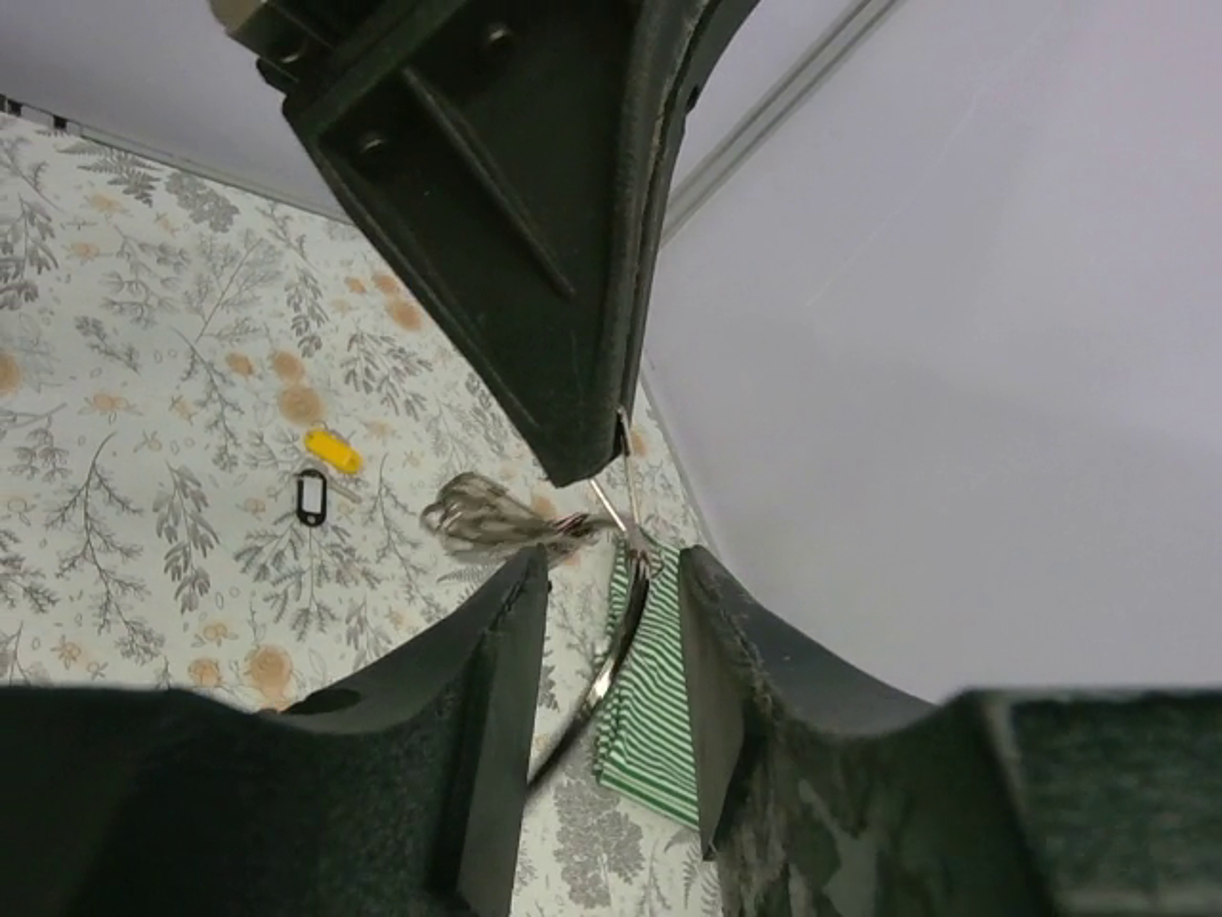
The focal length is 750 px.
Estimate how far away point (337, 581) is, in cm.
54.1
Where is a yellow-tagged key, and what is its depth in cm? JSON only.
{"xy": [325, 444], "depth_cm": 59.4}
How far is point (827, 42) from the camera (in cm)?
83.4
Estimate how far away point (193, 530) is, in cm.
49.2
